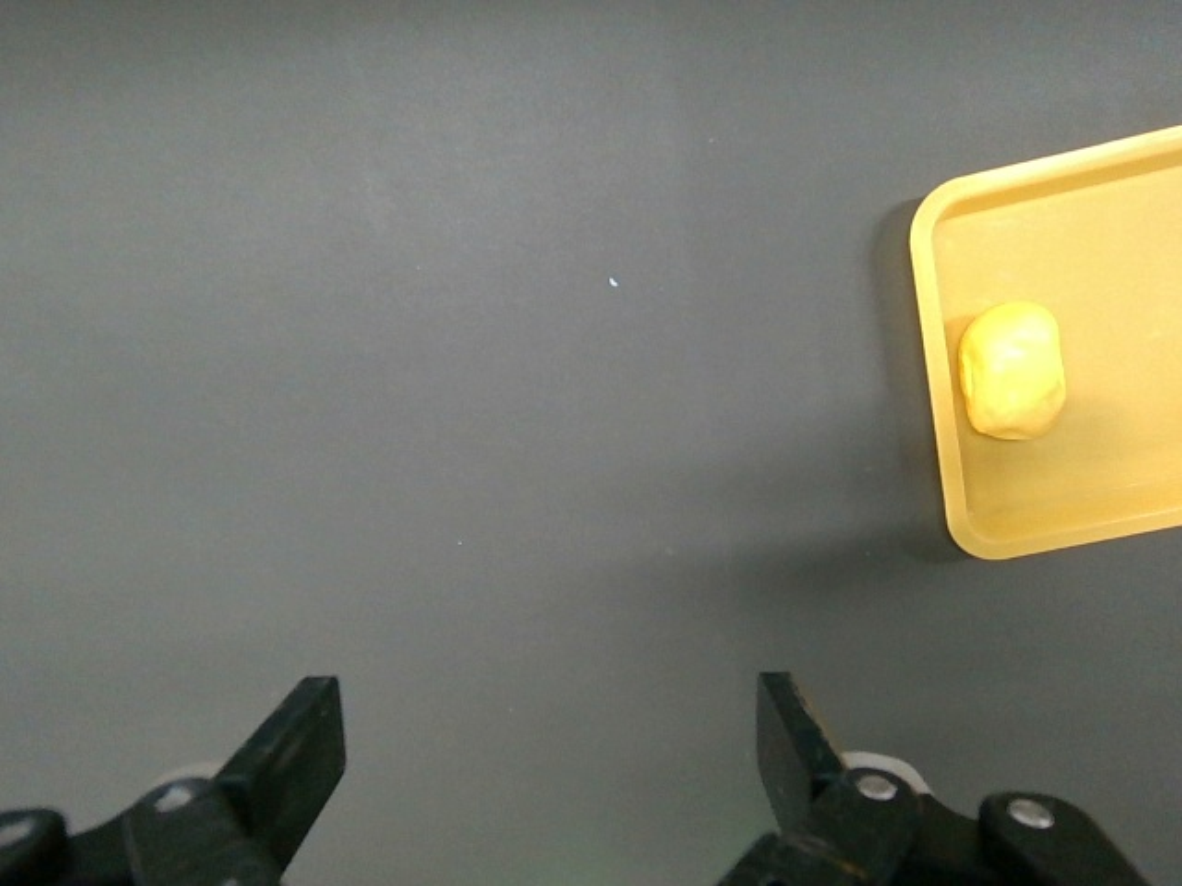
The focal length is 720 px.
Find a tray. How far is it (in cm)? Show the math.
Position in the image: (1073, 231)
Endpoints: (1042, 159), (1091, 541)
Size in the image = √((1091 - 1042)² + (541 - 159)²) = 385 px
Actual size ≈ 26.7 cm
Depth = focal length × actual size / size in the image = 720 × 26.7 / 385 = 49.9 cm
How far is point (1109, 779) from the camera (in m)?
0.566
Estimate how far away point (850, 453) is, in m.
0.523
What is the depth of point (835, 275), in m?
0.498
